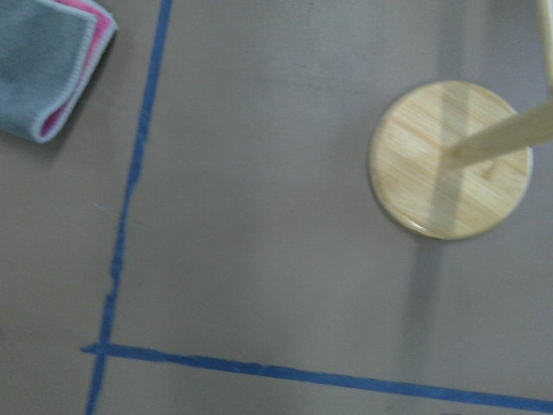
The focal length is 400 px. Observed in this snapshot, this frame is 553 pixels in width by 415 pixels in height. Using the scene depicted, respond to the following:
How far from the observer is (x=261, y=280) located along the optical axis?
1.112ft

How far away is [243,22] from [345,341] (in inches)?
11.42

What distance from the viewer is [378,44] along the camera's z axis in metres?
0.351

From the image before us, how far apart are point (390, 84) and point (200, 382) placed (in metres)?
0.303

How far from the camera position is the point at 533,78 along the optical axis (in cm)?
35.2

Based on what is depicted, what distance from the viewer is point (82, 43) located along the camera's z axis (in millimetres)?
325

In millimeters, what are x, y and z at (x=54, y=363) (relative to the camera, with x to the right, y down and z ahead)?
(-187, 132, 333)

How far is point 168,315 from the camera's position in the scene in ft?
1.103

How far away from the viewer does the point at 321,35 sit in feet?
1.152

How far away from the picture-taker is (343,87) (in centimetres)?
34.9

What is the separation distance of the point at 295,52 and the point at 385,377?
0.948ft

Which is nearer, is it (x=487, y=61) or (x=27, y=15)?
(x=27, y=15)

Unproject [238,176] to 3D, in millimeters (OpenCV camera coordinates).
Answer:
(-34, -25, 344)

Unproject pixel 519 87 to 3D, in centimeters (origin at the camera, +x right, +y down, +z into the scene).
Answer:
(21.3, -10.4, 35.1)

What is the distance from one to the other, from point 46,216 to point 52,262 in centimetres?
3.9

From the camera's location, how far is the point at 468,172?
0.333 metres

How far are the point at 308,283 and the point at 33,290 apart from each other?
23.2 centimetres

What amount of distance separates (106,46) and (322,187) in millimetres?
224

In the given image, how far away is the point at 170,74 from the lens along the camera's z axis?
34.8 cm
